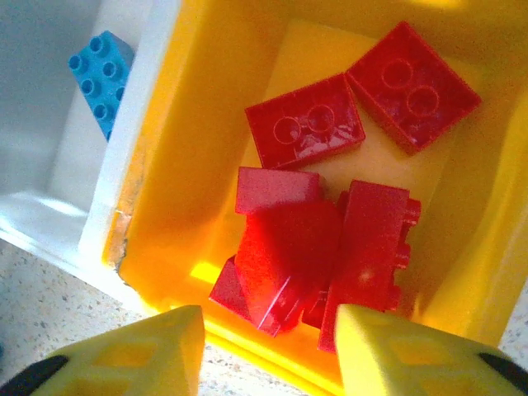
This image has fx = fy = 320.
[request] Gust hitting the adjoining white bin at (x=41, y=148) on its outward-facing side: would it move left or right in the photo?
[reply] right
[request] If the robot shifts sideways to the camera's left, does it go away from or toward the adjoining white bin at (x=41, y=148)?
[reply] toward
